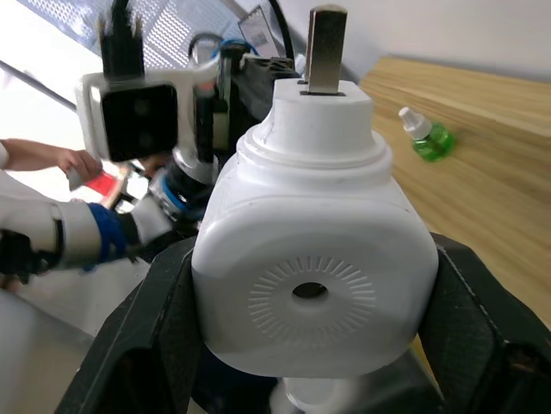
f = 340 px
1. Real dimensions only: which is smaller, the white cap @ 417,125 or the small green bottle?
white cap
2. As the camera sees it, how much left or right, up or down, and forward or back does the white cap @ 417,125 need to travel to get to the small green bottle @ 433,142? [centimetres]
right by 2.2, down by 2.0, forward by 0.6
